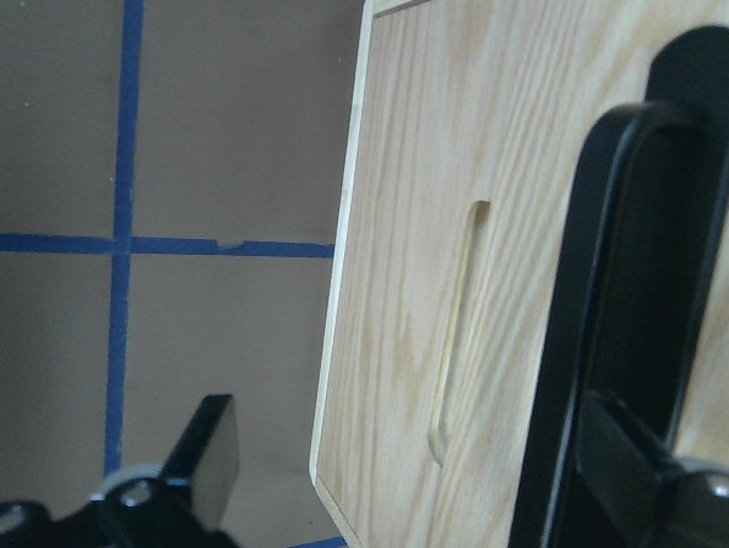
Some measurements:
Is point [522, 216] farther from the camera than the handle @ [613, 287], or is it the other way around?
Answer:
point [522, 216]
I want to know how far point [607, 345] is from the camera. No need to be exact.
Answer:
0.15 m
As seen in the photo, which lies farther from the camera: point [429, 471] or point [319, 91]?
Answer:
point [319, 91]
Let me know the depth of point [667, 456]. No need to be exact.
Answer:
0.11 m
